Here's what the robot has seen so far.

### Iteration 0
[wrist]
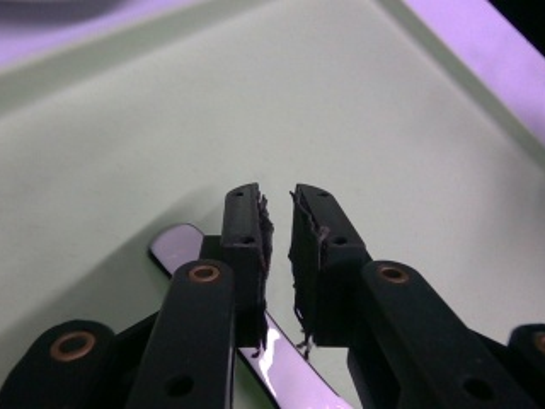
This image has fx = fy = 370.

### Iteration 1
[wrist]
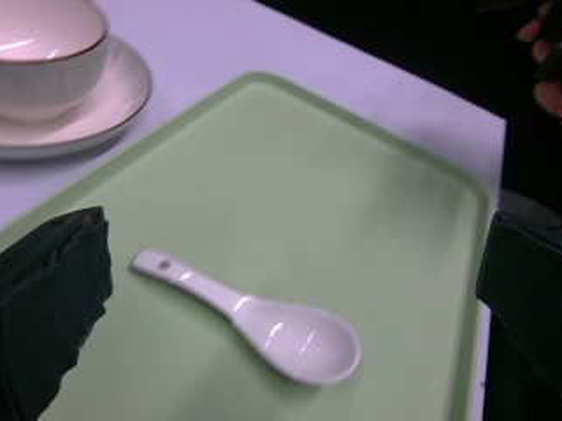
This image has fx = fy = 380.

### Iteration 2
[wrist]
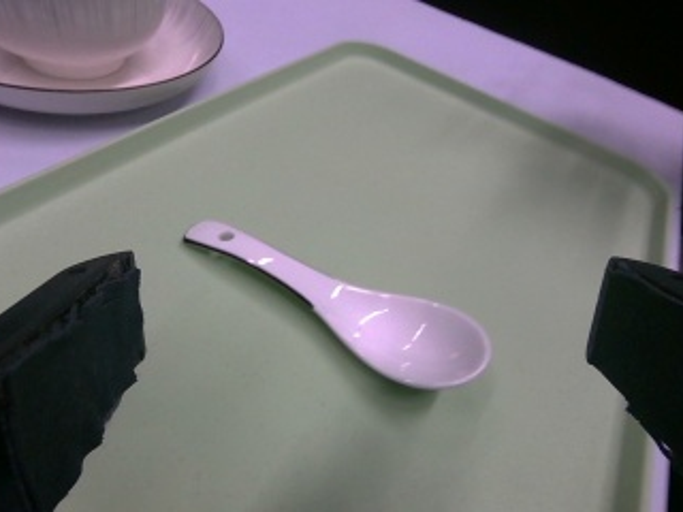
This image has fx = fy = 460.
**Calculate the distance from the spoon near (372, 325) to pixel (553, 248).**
0.137 m.

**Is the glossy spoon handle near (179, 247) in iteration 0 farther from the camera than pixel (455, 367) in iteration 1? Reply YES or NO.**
NO.

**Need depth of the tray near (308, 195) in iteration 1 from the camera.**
0.306 m.

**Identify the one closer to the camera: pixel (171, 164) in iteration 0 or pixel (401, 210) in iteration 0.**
Pixel (171, 164) in iteration 0.

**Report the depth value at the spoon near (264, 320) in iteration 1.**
0.209 m.

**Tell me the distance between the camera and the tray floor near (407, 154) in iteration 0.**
0.201 m.

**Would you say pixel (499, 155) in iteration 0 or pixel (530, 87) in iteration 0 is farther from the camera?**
Pixel (530, 87) in iteration 0.

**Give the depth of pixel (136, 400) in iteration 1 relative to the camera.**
0.173 m.

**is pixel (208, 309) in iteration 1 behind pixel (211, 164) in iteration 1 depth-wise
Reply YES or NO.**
NO.

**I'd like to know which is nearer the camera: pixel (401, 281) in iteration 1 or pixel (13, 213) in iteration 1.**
Pixel (13, 213) in iteration 1.

